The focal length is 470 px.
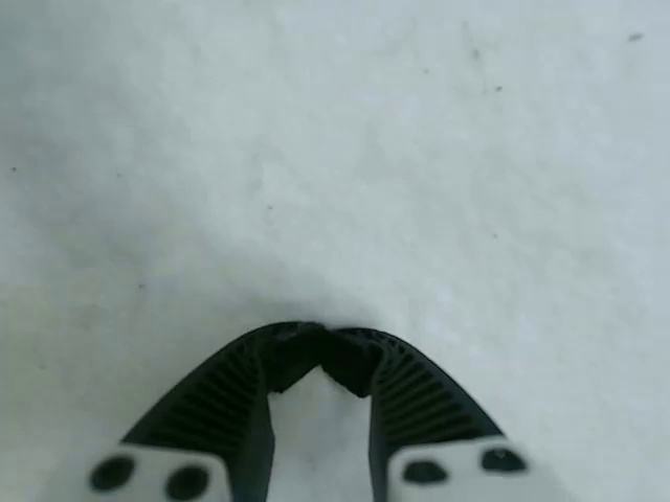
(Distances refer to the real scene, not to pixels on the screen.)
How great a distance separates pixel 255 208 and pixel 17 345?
0.247 feet

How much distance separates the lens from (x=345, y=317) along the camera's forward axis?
141mm

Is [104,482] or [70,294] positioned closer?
[104,482]

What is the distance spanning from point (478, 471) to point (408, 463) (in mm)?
11

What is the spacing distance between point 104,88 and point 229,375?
0.082 meters

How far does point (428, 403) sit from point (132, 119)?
103 millimetres

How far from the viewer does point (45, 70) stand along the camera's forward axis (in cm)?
12.1

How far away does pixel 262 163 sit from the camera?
13.1cm

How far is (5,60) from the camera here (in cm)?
11.9

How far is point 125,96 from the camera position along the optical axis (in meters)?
0.124

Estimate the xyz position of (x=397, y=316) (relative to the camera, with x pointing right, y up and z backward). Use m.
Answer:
(0.016, -0.020, -0.143)

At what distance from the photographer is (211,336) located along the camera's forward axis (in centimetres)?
13.7

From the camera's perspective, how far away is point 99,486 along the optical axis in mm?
76

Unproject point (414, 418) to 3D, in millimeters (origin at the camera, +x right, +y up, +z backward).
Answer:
(13, -32, -92)

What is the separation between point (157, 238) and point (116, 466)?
0.067m

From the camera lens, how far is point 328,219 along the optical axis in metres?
0.136

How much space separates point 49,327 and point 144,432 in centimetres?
6.3

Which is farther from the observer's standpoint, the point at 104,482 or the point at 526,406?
the point at 526,406

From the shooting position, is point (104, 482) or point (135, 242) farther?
point (135, 242)

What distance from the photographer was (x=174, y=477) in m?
0.075

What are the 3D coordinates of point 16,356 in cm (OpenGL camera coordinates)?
(-9.1, -2.9, -13.0)
